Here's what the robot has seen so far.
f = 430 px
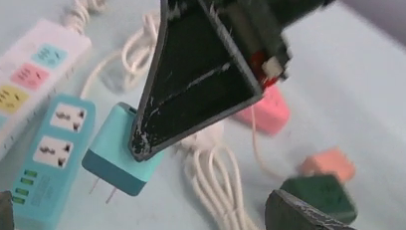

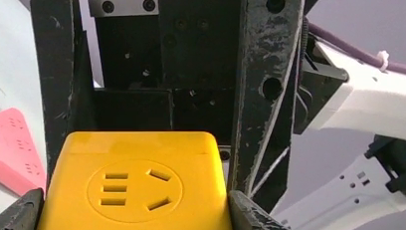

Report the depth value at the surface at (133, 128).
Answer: approx. 21.6 centimetres
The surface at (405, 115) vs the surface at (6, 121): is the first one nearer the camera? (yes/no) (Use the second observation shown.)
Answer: yes
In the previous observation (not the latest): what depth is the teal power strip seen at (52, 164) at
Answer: approx. 40.7 centimetres
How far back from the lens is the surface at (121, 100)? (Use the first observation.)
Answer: approx. 53.1 centimetres
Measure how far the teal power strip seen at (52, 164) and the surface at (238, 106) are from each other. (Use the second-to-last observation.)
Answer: approx. 24.6 centimetres
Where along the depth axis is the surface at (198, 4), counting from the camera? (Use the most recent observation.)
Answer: approx. 19.0 centimetres
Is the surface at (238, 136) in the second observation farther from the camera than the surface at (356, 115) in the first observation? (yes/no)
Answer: no
